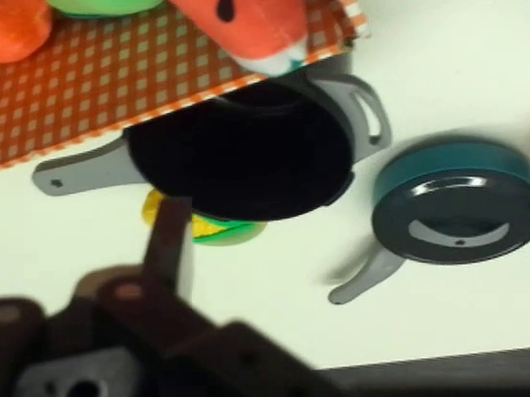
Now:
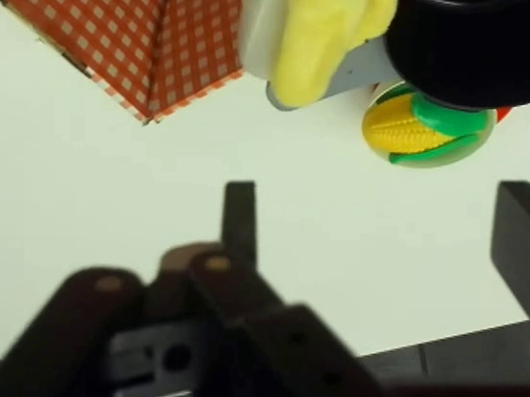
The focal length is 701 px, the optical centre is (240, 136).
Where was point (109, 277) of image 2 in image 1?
on the gripper
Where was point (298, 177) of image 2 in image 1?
[107, 231]
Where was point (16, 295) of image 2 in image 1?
out of view
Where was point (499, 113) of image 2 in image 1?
hidden
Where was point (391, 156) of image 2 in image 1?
hidden
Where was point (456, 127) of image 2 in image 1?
[230, 220]
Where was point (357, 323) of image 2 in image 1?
hidden
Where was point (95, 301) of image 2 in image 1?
on the gripper
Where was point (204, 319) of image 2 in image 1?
on the gripper
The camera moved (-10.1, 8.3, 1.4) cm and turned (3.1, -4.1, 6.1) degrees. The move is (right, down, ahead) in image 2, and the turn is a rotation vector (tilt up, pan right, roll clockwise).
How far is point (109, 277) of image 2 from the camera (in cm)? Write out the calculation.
Match in image 1: it moves with the camera, so can't triangulate
Depth ≈ 11.7 cm
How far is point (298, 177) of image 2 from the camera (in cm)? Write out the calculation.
Match in image 1: (107, 231)
Lens distortion: small
With the camera's turn undone = (107, 231) rotated by (-3.1, 4.1, -6.1) degrees = (170, 280)
Disparity in x = 170 - 298 = -128 px
Pixels from centre = 170 - 240 = -70 px
Depth = (focal length * move right - pixels from centre * move ahead) / disparity = (701 * (-10.1) - (-70) * 1.4) / (-128) = (-7080.1 - (-98)) / (-128) = -6982.1 / (-128) = 54.5 cm
